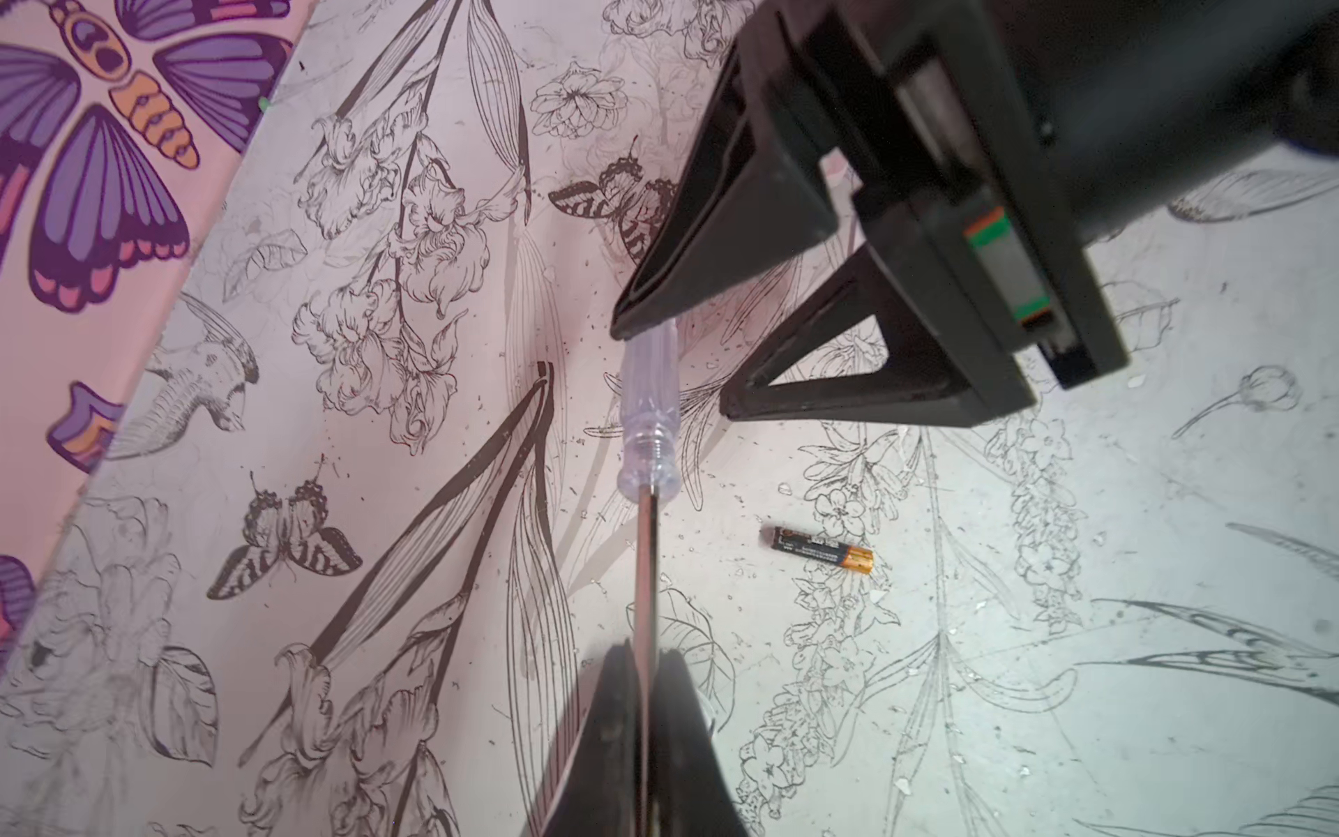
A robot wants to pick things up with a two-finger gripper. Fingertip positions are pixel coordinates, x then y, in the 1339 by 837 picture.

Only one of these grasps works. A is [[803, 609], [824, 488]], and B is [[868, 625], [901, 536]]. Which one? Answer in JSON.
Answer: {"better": "A", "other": "misses"}

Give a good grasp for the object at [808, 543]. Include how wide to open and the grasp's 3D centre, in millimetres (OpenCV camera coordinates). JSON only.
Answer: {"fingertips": [[812, 587], [827, 513]], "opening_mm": 32, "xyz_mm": [82, 61, 218]}

